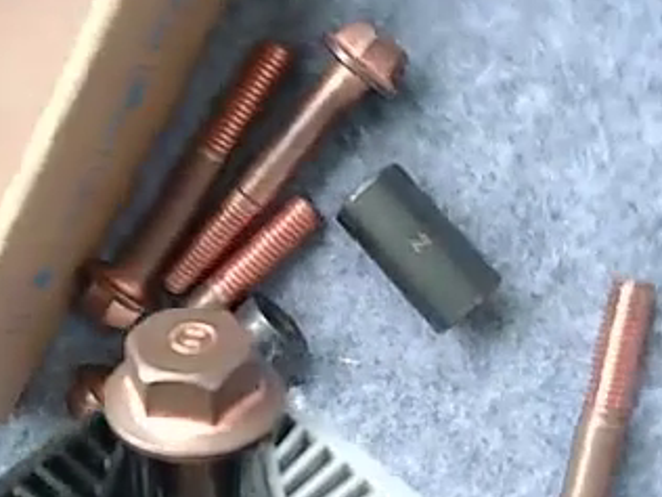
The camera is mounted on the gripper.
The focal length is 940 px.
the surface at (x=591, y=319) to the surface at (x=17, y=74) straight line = 144 mm
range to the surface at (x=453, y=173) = 211 mm
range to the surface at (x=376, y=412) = 218 mm
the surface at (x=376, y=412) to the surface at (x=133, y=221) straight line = 73 mm
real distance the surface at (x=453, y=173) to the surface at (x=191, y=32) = 64 mm
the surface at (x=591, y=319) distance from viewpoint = 208 mm
